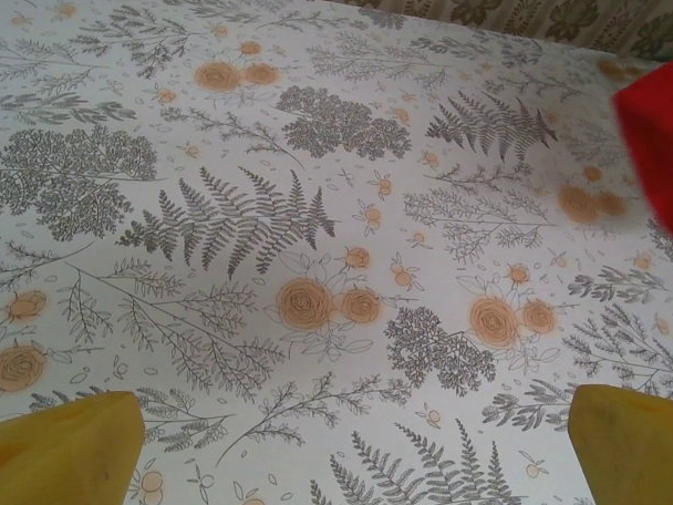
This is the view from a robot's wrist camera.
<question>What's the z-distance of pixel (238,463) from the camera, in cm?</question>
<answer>25.1</answer>
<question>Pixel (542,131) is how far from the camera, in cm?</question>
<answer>45.9</answer>
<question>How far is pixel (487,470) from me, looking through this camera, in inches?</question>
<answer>10.9</answer>
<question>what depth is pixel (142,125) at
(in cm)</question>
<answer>35.8</answer>
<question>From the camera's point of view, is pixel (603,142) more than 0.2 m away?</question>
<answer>yep</answer>
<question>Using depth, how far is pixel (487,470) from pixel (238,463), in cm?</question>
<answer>15.8</answer>
